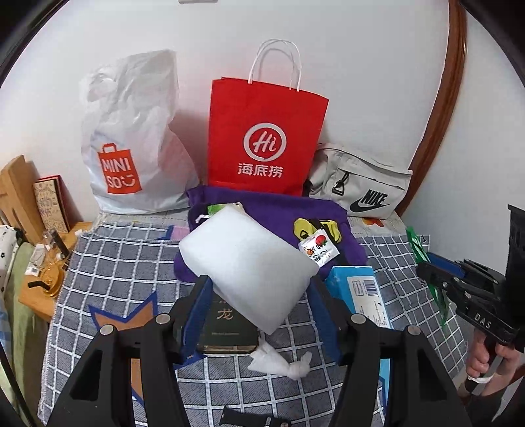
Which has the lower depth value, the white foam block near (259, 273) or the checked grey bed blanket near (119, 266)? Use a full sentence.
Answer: Between the white foam block near (259, 273) and the checked grey bed blanket near (119, 266), the one closer to the camera is the white foam block.
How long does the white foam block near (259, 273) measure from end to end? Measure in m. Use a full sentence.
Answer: Lengthwise, the white foam block near (259, 273) comes in at around 0.075 m.
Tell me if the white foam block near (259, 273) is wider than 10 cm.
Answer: no
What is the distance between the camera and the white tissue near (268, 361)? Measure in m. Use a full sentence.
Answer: Looking through the camera, the white tissue near (268, 361) is about 0.222 m away.
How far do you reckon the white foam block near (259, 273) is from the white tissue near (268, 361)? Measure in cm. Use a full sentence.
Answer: Measured in 3D, the distance from the white foam block near (259, 273) to the white tissue near (268, 361) is 18.4 cm.
